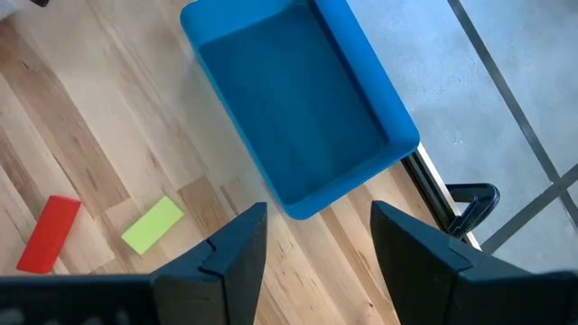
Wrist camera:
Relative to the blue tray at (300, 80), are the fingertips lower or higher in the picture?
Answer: Lower.
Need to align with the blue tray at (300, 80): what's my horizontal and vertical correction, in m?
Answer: 0.002 m left; 0.021 m up.
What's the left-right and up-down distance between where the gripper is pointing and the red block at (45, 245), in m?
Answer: 0.263 m left; 0.125 m down.
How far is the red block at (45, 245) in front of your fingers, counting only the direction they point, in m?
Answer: Roughly 0.149 m.
